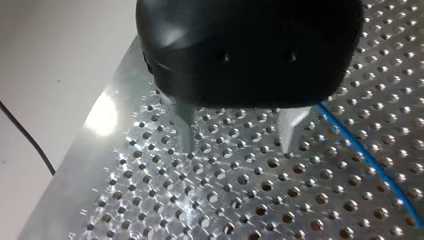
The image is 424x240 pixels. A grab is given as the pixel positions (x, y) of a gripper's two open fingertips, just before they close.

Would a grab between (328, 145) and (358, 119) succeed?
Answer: Yes

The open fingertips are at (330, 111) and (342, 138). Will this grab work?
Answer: No

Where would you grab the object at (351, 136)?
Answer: [[322, 132], [349, 117]]

